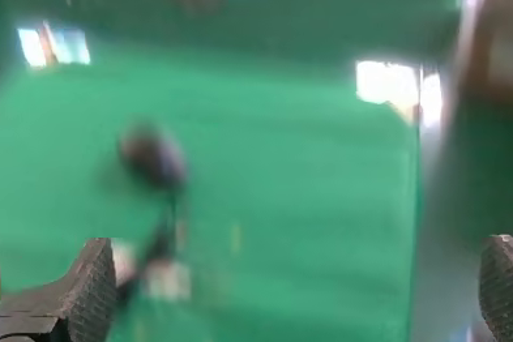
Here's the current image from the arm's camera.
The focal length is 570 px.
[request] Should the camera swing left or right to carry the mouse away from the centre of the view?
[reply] right
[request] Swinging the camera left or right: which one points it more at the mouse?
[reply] left
